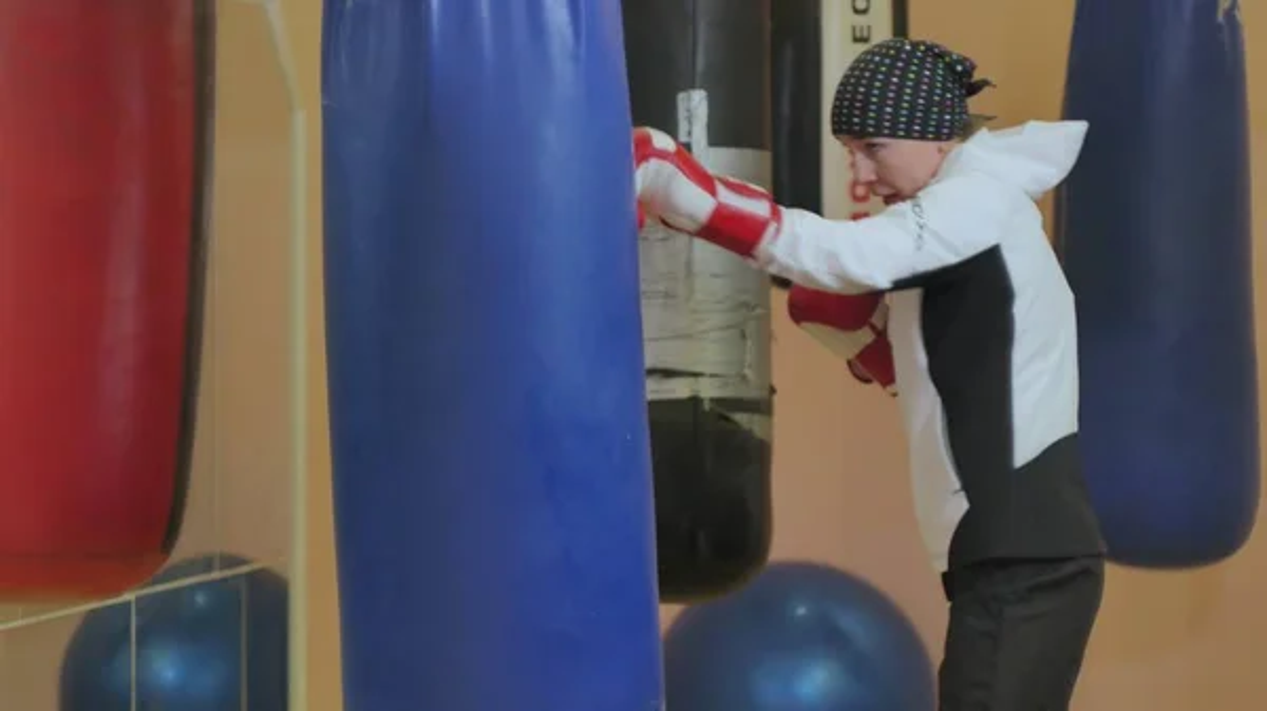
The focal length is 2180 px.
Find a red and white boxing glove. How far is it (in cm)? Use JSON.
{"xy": [700, 197], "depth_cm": 314.3}
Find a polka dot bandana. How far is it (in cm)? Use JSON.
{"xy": [906, 93], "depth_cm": 342.2}
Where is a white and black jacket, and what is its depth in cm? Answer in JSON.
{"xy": [974, 342], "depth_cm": 337.4}
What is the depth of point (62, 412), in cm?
276.7
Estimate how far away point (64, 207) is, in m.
2.783
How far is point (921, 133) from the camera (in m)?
3.446
